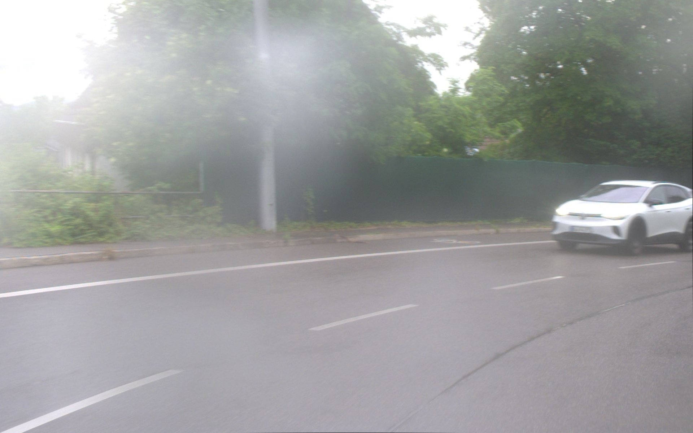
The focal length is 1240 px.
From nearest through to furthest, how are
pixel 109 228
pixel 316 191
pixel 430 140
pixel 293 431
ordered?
pixel 293 431 → pixel 109 228 → pixel 316 191 → pixel 430 140

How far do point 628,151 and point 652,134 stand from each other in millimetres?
1074

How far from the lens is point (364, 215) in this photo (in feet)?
97.5

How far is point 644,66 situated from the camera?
4070 centimetres

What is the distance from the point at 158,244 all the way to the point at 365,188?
934 cm

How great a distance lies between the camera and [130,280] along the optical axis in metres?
16.7

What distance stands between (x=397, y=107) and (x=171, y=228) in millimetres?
7457

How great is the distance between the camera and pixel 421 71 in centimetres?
2892

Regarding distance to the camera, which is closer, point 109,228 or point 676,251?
point 109,228

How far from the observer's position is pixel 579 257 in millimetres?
25018

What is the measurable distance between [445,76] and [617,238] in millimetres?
5528

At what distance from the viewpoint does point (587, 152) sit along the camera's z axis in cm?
4513

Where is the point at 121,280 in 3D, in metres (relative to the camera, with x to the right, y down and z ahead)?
(-3.00, 0.91, 16.64)

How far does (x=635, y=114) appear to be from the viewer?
40.2 m

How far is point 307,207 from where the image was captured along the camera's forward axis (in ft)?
91.1

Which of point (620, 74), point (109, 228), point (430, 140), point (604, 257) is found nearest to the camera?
point (109, 228)

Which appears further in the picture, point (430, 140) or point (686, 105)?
point (686, 105)

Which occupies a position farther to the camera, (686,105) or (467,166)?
(686,105)

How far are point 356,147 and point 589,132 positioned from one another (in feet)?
57.7

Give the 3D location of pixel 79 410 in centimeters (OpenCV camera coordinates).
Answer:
(-174, 129, 813)

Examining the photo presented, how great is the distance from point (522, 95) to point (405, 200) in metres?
10.3

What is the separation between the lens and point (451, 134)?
33.5 metres

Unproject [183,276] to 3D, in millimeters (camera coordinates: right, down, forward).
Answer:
(-2304, 918, 17724)
